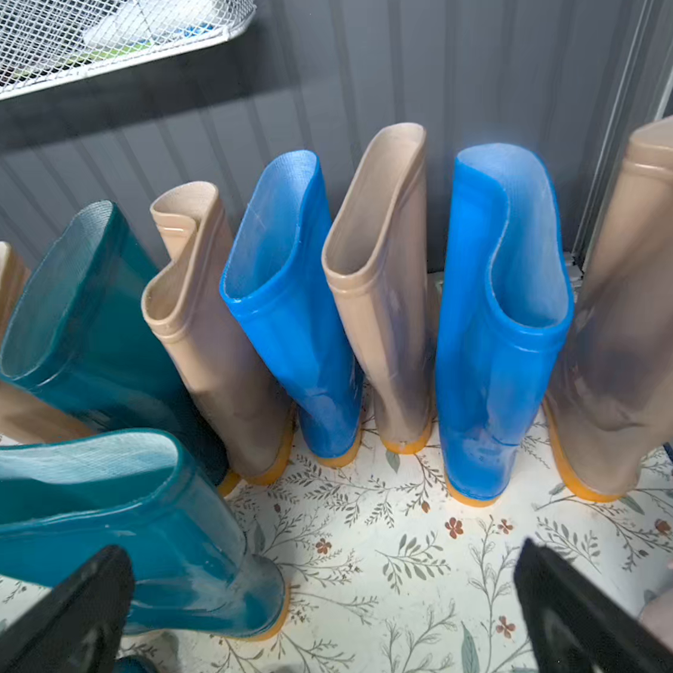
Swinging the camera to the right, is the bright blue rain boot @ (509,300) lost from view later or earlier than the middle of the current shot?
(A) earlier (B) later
B
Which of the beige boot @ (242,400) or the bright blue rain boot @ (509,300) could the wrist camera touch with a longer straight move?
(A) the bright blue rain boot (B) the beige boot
B
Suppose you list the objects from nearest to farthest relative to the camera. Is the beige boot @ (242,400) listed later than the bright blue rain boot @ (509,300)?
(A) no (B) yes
B
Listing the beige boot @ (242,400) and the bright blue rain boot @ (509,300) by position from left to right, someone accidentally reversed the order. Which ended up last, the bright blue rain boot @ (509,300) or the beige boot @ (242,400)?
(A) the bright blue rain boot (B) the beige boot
B
